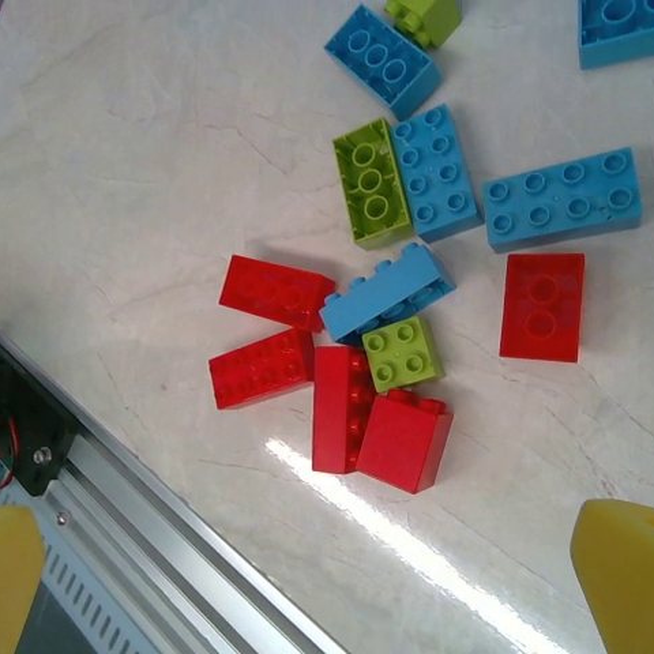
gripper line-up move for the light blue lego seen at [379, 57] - Right by 0.04 m, up by 0.08 m
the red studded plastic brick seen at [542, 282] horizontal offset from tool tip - Right by 0.11 m
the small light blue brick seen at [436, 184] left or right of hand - Right
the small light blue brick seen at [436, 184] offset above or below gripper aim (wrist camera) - Up by 0.02 m
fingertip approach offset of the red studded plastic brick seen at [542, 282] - 0.15 m
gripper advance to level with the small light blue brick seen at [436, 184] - 0.21 m
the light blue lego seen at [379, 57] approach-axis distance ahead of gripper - 0.27 m
